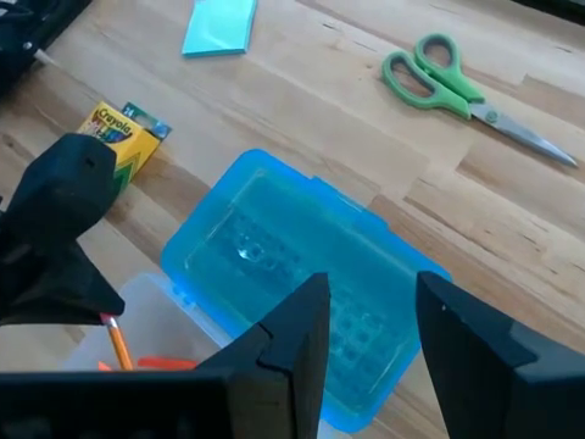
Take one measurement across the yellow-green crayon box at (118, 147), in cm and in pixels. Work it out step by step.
Real size ≈ 8.0 cm
Endpoints: (84, 121), (142, 166)
Size in the image = sqrt((142 - 84)^2 + (166 - 121)^2) = 73 px
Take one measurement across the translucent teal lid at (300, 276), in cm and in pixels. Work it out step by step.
Real size ≈ 22.1 cm
Endpoints: (204, 199), (409, 364)
Size in the image = sqrt((409 - 204)^2 + (364 - 199)^2) = 263 px
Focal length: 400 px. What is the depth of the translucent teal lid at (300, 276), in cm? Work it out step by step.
Depth = focal length * real size / size in the image = 400 * 22.1 / 263 = 33.6 cm
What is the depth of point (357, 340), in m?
0.313
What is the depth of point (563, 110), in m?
0.345
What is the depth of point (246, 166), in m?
0.363
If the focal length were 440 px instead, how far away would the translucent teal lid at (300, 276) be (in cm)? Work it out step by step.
Depth = focal length * real size / size in the image = 440 * 22.1 / 263 = 37.0 cm
